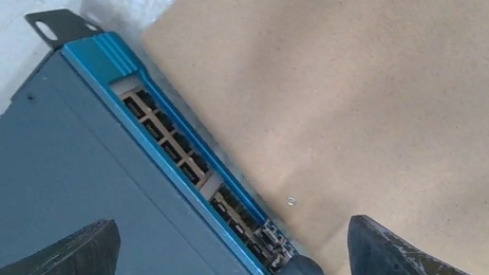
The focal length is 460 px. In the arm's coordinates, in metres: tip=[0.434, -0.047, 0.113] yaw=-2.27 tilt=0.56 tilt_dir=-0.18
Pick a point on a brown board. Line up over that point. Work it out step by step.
Brown board: at (426, 54)
Where the gripper would land: (295, 136)
Offset right in the picture ≈ 0.058 m
Offset up in the picture ≈ 0.045 m
Picture right, in the arm's axes = (cos(yaw), sin(yaw)) = (cos(-2.27), sin(-2.27)) = (-0.644, -0.765)
Picture up, in the arm's axes = (-sin(yaw), cos(yaw)) = (0.765, -0.644)
Move = offset right × picture right + offset up × picture up = 0.058 × (-0.644, -0.765) + 0.045 × (0.765, -0.644) = (-0.003, -0.073) m
New position = tip + move = (0.434, -0.047) + (-0.003, -0.073) = (0.431, -0.120) m
Length of the move = √((-0.003)² + (-0.073)²) = 0.073 m
Lined up already (within 0.02 m)? 0.073 ≥ 0.02, so no
